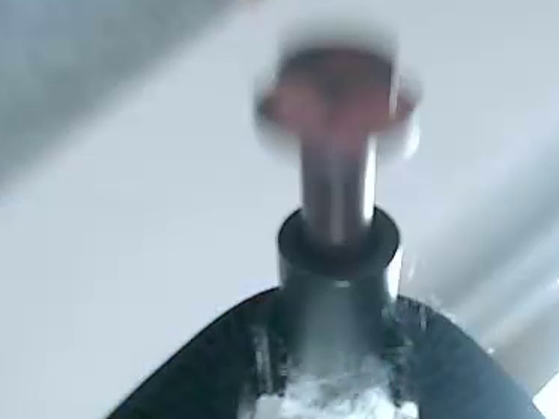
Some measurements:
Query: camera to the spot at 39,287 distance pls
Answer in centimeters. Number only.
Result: 43.6
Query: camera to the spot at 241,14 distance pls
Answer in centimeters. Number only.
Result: 42.4
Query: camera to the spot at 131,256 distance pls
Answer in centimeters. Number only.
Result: 43.3
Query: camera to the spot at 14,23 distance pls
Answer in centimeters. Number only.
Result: 27.5
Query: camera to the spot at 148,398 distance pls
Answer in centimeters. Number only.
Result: 9.9
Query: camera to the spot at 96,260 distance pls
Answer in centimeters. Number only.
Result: 43.4
